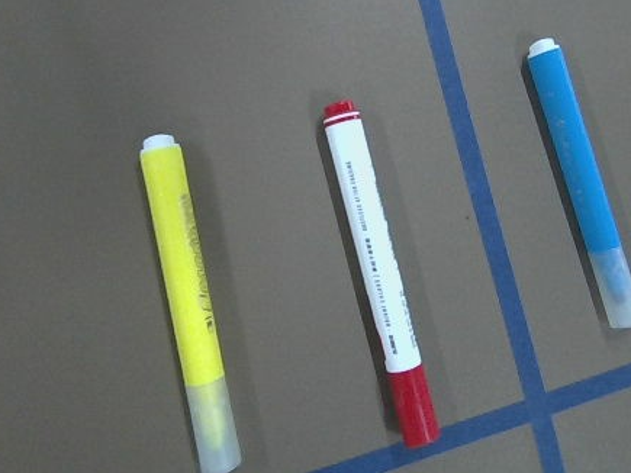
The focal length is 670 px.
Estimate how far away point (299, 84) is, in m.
0.276
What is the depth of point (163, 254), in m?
0.252
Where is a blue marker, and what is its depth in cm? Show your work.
Pixel: (544, 60)
Edges: (539, 40), (628, 326)
Size in pixels = √((628 − 539)² + (326 − 40)²) = 300 px
Physical size ≈ 12.8 cm
Depth = focal length × physical size ÷ size in pixels = 670 × 12.8 ÷ 300 = 28.6 cm
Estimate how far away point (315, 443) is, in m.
0.267
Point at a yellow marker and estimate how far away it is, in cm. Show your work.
Pixel: (161, 154)
Edges: (170, 308), (209, 301)
Size in pixels = √((209 − 170)² + (308 − 301)²) = 40 px
Physical size ≈ 1.4 cm
Depth = focal length × physical size ÷ size in pixels = 670 × 1.4 ÷ 40 = 23.4 cm
